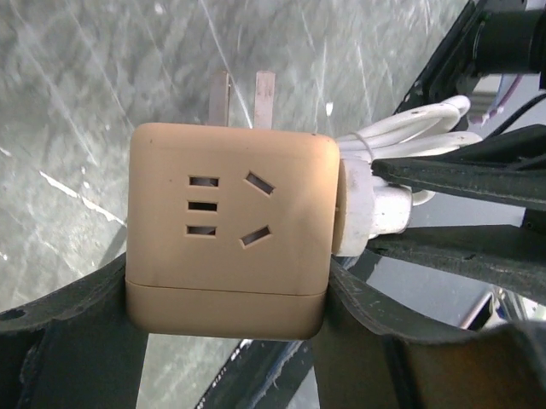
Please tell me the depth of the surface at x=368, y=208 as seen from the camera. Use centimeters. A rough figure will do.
Measured from the camera, the surface at x=368, y=208 is 11 cm away.
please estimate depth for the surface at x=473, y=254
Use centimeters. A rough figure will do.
The surface at x=473, y=254 sits 12 cm from the camera.
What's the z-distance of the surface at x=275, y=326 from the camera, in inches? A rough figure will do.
The surface at x=275, y=326 is at a depth of 4 in.
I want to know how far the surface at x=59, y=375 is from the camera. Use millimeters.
The camera is separated from the surface at x=59, y=375 by 68 mm.
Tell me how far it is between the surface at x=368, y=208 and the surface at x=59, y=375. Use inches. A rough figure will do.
The distance separating the surface at x=368, y=208 and the surface at x=59, y=375 is roughly 3 in.
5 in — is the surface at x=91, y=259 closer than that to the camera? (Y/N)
N
